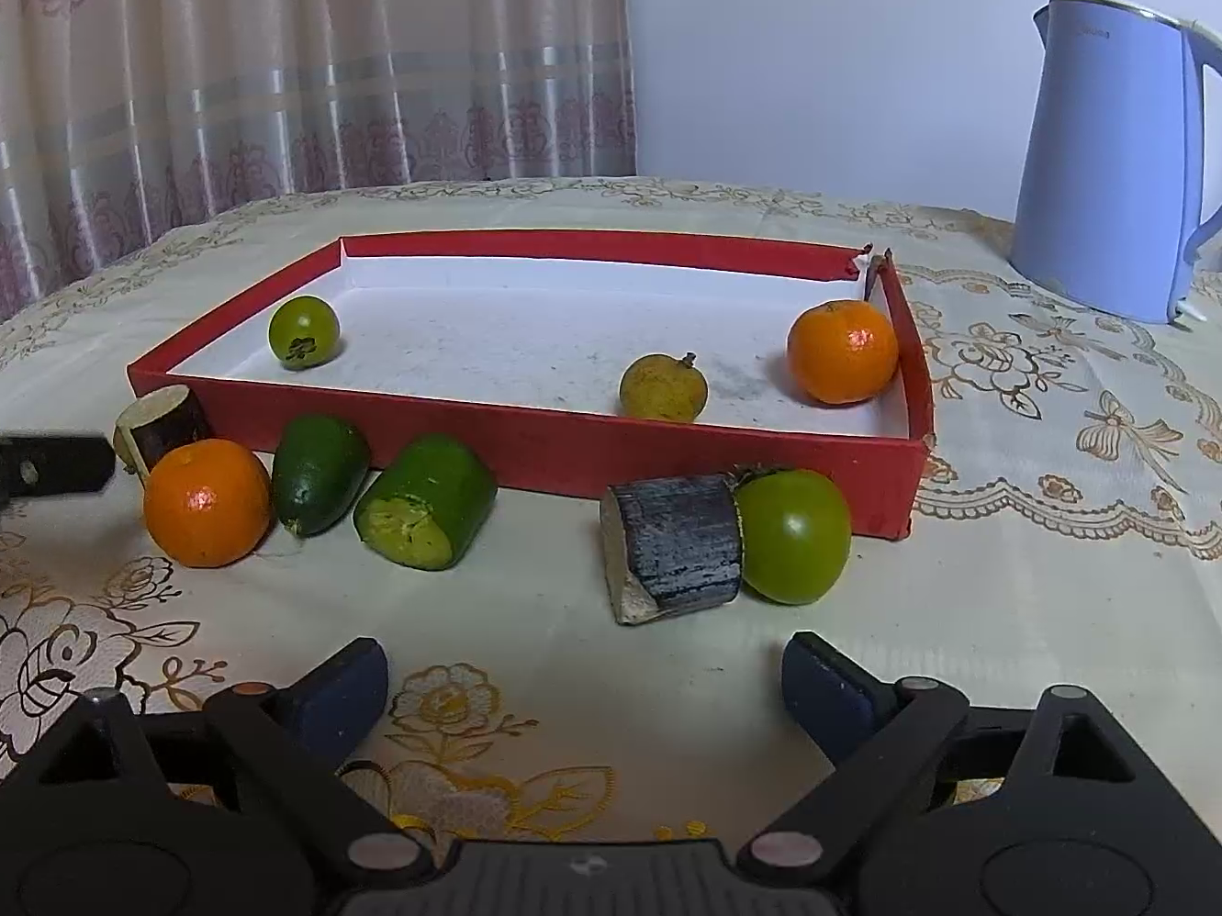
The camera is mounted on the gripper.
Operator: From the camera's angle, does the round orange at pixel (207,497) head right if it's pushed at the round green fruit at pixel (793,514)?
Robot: Yes
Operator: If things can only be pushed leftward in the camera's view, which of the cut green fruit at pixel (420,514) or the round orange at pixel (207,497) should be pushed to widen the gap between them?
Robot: The round orange
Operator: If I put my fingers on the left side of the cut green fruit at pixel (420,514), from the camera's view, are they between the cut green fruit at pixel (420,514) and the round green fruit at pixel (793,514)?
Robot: No
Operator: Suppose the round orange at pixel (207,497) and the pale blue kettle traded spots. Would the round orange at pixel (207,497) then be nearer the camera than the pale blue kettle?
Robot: No
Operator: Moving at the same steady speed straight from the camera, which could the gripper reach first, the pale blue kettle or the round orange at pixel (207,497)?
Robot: The round orange
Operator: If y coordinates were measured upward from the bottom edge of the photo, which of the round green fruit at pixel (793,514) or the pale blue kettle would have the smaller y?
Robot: The round green fruit
